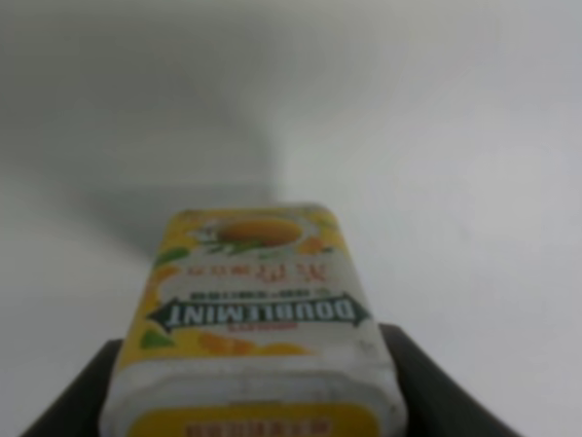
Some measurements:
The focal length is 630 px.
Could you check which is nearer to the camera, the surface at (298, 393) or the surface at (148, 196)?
the surface at (298, 393)
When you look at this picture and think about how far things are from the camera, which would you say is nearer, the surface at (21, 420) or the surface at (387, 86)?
the surface at (387, 86)
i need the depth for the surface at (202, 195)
around 178 millimetres
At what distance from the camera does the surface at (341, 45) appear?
around 165 millimetres
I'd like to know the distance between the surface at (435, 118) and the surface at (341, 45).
around 33 millimetres
